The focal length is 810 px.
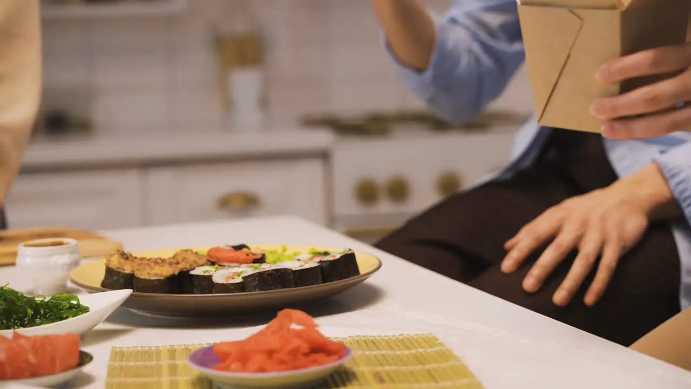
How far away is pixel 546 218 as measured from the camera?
1092 mm

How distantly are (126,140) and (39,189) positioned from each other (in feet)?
0.93

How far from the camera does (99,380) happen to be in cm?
61

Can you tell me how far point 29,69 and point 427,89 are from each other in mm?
680

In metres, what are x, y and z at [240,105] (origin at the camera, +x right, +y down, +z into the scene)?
(-0.36, -0.30, 2.76)

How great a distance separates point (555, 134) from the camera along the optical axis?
4.50 ft

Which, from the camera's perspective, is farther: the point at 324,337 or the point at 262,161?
the point at 262,161

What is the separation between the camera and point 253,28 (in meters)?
2.85

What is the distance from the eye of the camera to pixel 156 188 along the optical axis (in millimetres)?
2385

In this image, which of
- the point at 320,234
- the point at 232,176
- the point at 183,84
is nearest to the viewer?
the point at 320,234

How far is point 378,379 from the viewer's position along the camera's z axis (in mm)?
582

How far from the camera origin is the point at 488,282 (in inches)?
42.3

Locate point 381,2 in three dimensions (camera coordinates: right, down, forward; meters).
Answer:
(0.06, -0.31, 1.34)

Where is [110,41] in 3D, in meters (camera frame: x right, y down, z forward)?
(-0.81, -0.53, 2.82)

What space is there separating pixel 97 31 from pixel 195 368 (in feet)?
8.06

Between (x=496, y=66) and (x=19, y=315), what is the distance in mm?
1076

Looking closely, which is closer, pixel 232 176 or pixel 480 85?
pixel 480 85

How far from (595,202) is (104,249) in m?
0.68

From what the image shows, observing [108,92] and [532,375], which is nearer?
[532,375]

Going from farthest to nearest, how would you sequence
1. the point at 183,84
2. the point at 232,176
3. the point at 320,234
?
1. the point at 183,84
2. the point at 232,176
3. the point at 320,234

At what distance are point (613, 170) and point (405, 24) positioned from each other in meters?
0.42

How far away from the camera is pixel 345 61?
2.94 meters

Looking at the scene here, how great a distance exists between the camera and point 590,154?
1.32m
